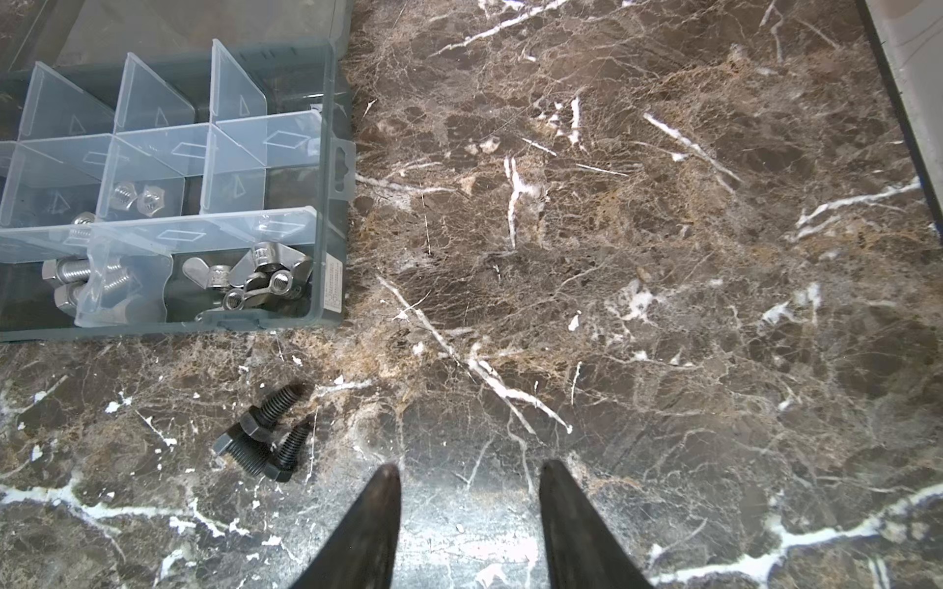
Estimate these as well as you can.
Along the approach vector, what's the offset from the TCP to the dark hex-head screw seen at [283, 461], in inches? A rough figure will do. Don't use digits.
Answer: Four inches
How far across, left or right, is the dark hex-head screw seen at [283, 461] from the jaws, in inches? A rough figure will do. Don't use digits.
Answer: Five inches left
